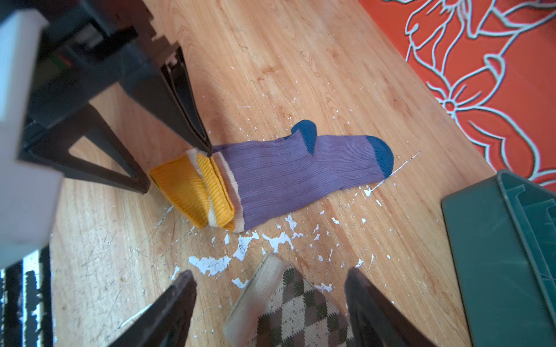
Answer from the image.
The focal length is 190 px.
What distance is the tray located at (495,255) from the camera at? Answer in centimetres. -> 23.4 cm
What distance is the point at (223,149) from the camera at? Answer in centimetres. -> 23.4 cm
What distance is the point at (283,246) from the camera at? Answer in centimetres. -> 21.7 cm
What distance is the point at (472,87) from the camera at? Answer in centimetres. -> 44.6 cm
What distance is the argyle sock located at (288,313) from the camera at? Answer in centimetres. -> 18.3 cm
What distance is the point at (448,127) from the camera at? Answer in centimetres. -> 44.0 cm
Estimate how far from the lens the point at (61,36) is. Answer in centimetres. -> 8.8 cm
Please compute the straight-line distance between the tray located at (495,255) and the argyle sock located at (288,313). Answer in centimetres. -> 26.0 cm
